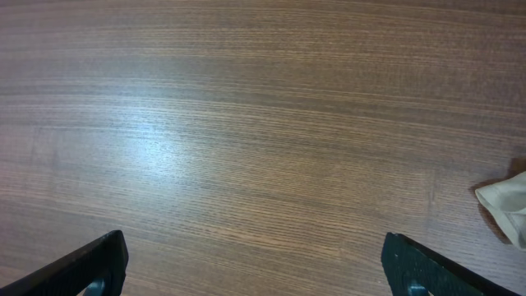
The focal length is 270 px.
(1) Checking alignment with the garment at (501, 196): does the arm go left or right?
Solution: right
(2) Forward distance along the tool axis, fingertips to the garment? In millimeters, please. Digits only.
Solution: 124
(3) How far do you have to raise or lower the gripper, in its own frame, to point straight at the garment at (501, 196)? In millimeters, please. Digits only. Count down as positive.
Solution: 66
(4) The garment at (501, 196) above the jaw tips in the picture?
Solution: yes
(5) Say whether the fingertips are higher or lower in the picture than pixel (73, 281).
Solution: higher
